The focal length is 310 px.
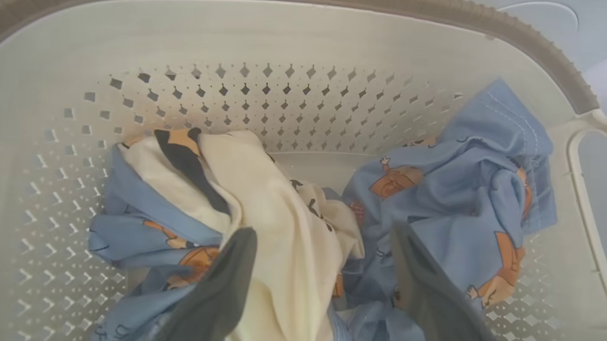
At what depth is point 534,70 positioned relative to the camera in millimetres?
169

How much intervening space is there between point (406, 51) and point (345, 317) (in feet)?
0.53

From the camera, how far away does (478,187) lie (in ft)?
0.52

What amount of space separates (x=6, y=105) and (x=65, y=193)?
0.158 feet

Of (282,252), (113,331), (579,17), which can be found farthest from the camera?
(579,17)

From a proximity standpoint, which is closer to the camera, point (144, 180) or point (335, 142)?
point (144, 180)

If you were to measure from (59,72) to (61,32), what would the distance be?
0.055 ft

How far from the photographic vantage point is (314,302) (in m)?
0.13

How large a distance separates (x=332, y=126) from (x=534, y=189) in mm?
140

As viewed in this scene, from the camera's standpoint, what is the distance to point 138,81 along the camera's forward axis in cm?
17.0

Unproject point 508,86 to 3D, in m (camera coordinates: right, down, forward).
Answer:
(0.120, -0.049, 0.176)

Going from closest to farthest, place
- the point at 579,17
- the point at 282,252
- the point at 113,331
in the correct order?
the point at 282,252 < the point at 113,331 < the point at 579,17

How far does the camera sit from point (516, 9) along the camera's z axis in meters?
0.19

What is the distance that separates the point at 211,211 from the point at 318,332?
7.9cm

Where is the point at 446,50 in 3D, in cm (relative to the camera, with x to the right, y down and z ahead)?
(8.2, -6.8, 17.7)

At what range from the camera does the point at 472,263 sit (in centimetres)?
14.4

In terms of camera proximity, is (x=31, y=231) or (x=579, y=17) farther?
(x=579, y=17)

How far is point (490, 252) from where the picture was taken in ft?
0.47

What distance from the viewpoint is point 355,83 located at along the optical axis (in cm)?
20.1

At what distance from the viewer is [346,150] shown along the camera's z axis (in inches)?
10.22

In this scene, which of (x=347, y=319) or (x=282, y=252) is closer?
(x=282, y=252)

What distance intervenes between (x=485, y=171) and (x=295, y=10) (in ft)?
0.42

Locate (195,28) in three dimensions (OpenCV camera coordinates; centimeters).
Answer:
(-4.9, -6.5, 15.5)
